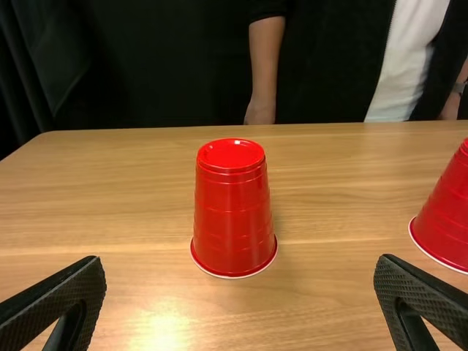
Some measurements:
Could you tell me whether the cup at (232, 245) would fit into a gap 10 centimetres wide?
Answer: Yes.
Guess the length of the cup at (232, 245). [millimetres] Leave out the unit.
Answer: 135
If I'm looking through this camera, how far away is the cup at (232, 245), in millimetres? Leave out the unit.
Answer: 265
